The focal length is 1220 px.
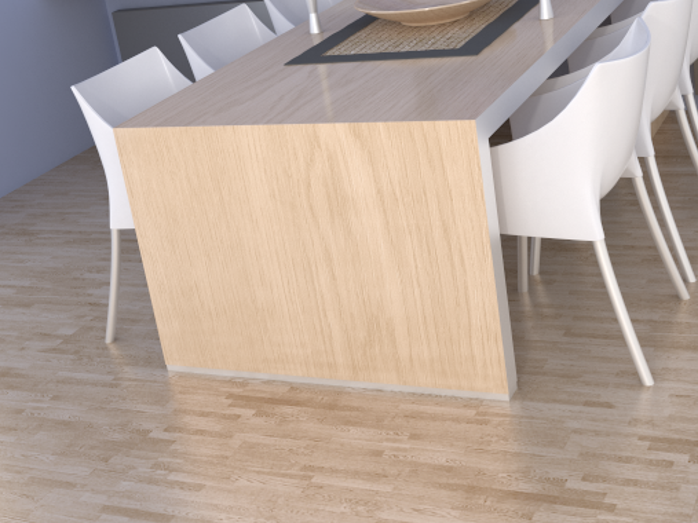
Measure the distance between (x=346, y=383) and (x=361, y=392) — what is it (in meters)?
0.06

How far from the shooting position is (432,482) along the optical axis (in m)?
2.73

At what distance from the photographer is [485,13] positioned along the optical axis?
12.4 ft

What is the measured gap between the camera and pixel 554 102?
10.8 feet

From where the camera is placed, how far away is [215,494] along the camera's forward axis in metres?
2.81

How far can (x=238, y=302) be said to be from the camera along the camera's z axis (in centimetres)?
323

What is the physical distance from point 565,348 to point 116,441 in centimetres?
118

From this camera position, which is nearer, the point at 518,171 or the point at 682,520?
the point at 682,520

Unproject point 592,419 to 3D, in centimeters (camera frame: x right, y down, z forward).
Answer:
(56, 36, 287)

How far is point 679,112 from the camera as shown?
3741 mm

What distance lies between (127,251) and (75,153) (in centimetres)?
147

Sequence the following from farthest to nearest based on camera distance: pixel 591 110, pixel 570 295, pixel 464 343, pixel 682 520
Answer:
pixel 570 295
pixel 464 343
pixel 591 110
pixel 682 520

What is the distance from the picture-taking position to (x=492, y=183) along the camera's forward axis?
9.34 ft

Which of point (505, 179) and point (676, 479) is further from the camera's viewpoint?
point (505, 179)

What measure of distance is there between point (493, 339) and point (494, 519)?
1.70 feet

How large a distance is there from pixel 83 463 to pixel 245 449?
0.41m

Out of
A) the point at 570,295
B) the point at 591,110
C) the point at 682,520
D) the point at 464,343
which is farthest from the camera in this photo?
the point at 570,295

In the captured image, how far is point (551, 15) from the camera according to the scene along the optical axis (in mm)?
3559

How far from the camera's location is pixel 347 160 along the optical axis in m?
2.91

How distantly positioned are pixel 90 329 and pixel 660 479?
1.89 m

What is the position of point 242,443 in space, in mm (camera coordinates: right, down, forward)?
(-260, 445, 3003)

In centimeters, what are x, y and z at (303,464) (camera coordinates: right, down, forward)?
(-11, 47, 288)

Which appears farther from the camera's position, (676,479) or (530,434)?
(530,434)
